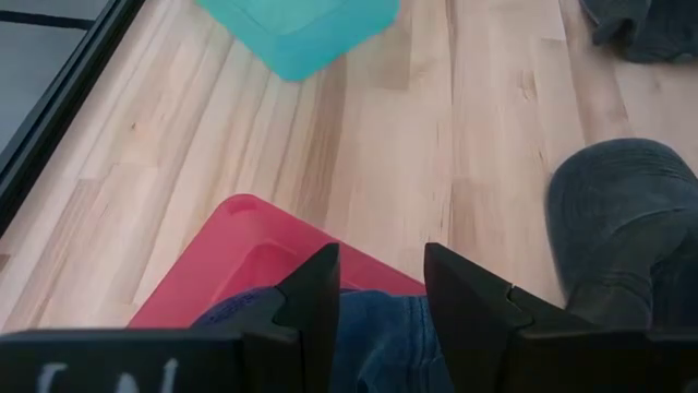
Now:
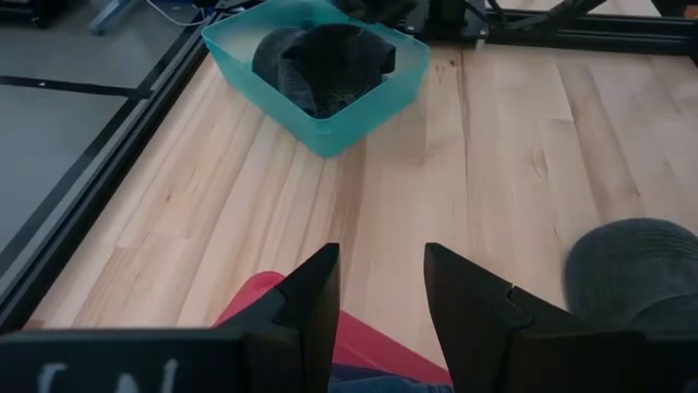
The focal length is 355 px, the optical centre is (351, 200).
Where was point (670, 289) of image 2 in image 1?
[649, 207]
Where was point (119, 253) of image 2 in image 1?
[83, 185]
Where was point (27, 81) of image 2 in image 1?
out of view
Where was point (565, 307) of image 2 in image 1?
[546, 228]
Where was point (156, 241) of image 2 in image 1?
[123, 172]
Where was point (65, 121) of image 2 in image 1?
[17, 57]
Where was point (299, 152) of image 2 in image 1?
[273, 75]
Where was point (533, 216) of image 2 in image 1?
[519, 140]
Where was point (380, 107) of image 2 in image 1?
[360, 24]
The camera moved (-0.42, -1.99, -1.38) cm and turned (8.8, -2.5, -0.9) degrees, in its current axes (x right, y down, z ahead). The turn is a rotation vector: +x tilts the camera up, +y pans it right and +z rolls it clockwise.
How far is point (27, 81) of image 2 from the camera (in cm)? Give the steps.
Same point in image 1: out of view, so can't triangulate
Depth by eye ≈ 197.8 cm
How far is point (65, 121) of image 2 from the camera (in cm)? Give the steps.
Same point in image 1: (17, 57)
Lens distortion: small
Without the rotation = (17, 57) rotated by (-8.8, 2.5, 0.9) degrees = (61, 117)
Shift in x = 61 - 65 = -4 px, too small to triangulate
Depth by eye ≈ 176.7 cm
